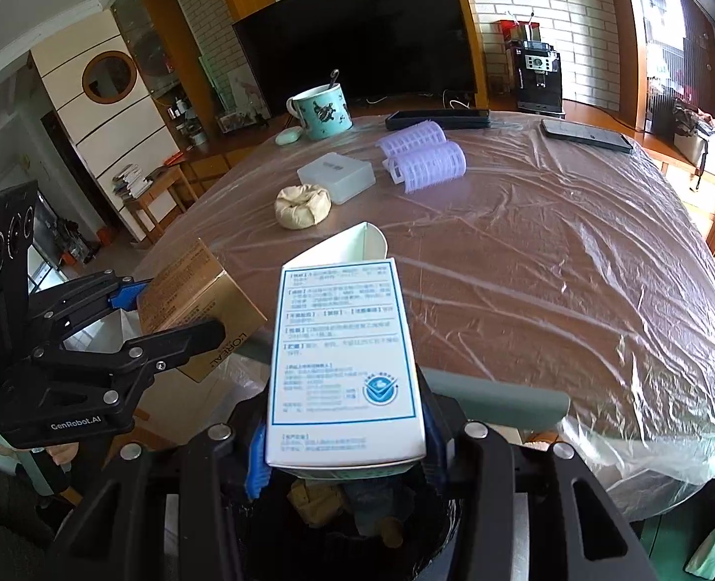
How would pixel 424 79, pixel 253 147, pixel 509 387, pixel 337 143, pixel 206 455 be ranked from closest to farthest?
pixel 206 455 < pixel 509 387 < pixel 337 143 < pixel 424 79 < pixel 253 147

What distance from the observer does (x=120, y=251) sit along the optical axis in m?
2.475

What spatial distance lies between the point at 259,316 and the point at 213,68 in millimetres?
2608

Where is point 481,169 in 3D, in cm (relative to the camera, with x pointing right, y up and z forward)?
(13.0, 12.7, 28.4)

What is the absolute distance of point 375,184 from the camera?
306 millimetres

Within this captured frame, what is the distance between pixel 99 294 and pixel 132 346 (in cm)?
7.1

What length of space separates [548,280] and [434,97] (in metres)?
1.558

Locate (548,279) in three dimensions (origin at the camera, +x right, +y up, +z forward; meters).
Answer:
(0.130, 0.009, 0.178)

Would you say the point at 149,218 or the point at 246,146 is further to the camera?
the point at 149,218

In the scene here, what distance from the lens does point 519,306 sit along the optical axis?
17.2 centimetres

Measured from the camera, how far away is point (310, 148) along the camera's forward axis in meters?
0.433

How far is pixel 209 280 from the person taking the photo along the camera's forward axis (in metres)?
0.134

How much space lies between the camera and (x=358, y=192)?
0.301 m

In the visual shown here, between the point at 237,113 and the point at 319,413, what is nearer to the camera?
the point at 319,413

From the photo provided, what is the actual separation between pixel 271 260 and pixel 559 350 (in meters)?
0.233

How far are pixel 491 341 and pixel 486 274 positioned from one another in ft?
0.173

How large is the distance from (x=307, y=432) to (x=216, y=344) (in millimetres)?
83

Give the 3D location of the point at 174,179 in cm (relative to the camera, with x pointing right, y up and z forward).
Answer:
(-148.6, 93.0, 206.6)

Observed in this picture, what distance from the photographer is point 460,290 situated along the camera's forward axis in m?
0.192

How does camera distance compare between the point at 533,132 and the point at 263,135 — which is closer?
the point at 533,132

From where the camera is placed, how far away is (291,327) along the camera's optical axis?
0.320 ft

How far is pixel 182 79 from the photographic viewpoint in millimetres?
1652

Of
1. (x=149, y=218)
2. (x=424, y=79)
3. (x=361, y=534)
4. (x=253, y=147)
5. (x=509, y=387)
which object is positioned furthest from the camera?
(x=149, y=218)
